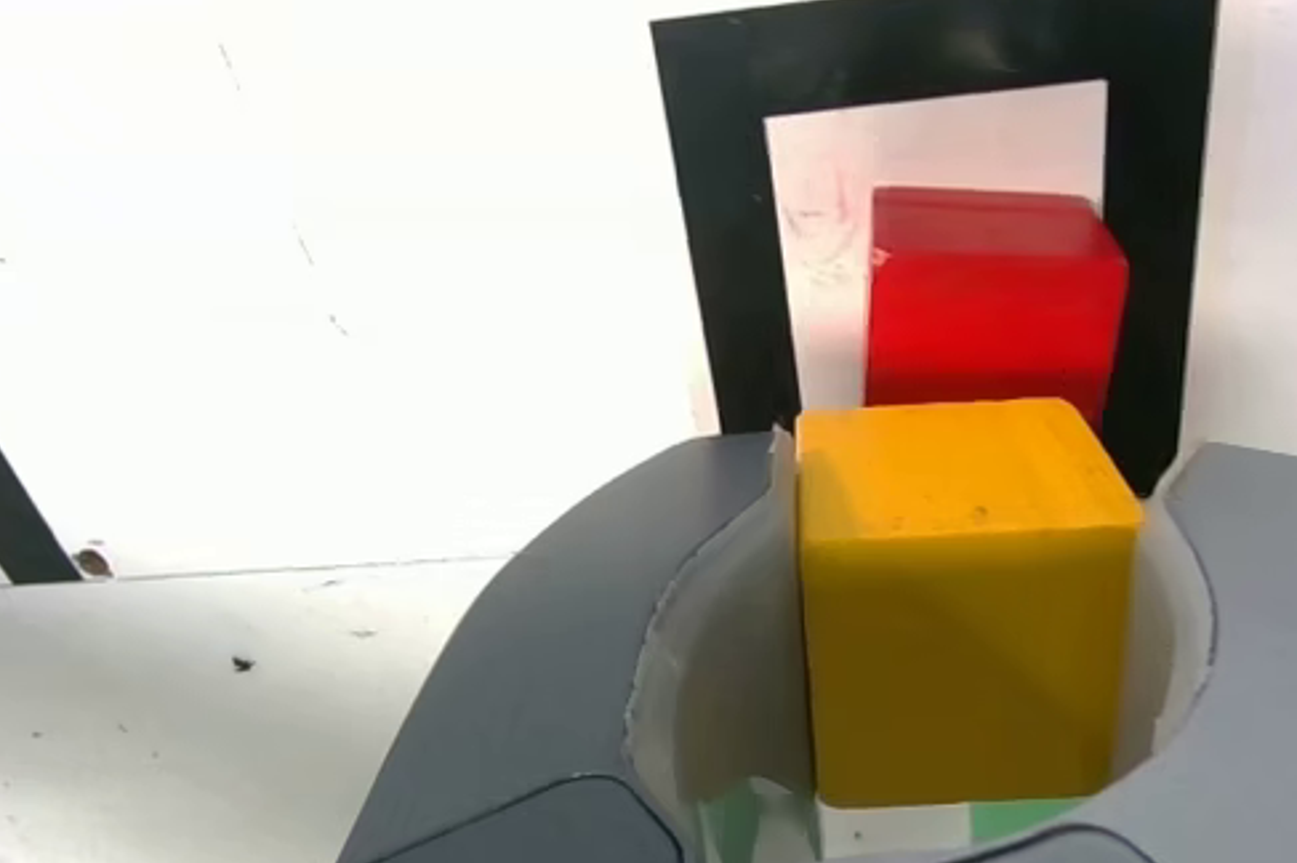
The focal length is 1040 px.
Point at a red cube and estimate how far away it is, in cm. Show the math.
Location: (997, 286)
Endpoints: (868, 299), (1118, 313)
Size in the image = √((1118 − 868)² + (313 − 299)²) = 250 px
Actual size ≈ 4.0 cm
Depth = focal length × actual size ÷ size in the image = 1040 × 4.0 ÷ 250 = 16.6 cm
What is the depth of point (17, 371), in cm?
22.9
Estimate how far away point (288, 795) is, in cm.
30.1
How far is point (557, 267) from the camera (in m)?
0.209
